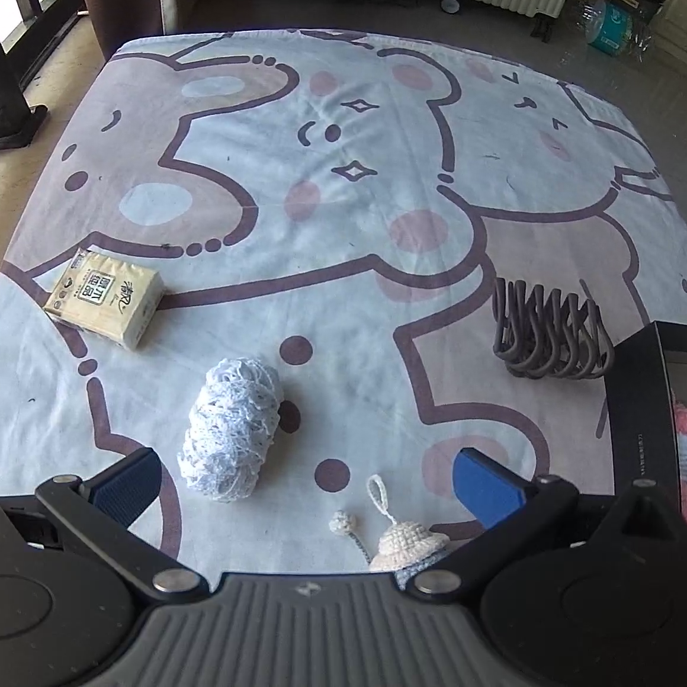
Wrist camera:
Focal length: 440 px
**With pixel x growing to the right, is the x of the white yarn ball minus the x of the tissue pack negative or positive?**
Positive

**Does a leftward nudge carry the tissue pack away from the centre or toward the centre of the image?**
Away from the centre

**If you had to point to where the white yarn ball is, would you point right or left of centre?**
Left

